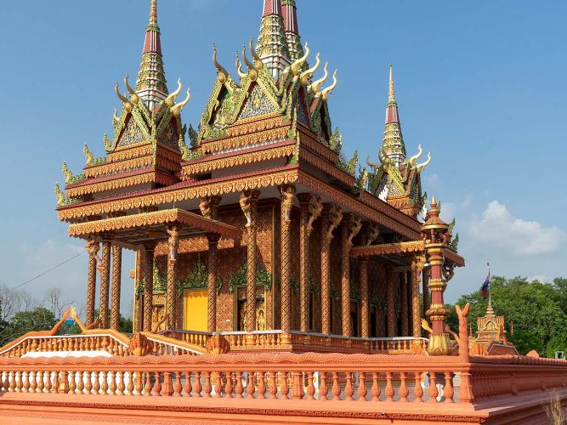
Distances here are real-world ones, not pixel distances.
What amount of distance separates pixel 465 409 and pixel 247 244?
41.1 ft

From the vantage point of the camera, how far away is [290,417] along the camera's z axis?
8687mm

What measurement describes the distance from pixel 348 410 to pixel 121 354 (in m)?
7.44

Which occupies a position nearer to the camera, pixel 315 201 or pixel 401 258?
pixel 315 201

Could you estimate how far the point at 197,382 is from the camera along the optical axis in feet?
32.3

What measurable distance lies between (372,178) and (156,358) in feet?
65.9

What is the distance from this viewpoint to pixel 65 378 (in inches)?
443

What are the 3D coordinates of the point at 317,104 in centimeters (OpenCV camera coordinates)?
(102, -324, 2145)

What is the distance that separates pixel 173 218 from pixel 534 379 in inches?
365

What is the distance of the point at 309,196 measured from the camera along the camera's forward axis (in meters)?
19.4

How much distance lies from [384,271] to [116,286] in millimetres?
10401

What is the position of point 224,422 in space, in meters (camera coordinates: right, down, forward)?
(-0.76, 2.72, 9.18)

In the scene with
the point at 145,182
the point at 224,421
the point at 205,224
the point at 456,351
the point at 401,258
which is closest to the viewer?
the point at 224,421

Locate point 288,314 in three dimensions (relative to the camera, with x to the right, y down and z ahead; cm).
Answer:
(13, 256, 1789)

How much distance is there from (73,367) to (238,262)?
31.7ft

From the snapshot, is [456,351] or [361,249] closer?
[456,351]

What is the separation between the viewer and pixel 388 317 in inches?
1049

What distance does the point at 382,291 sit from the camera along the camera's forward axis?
26709 millimetres

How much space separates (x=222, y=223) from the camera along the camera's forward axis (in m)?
19.3

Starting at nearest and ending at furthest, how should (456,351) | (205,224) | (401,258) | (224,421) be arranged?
(224,421), (456,351), (205,224), (401,258)

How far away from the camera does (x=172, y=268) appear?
18230mm

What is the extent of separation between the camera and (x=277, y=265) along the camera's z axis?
1961 cm

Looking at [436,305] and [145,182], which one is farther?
[145,182]
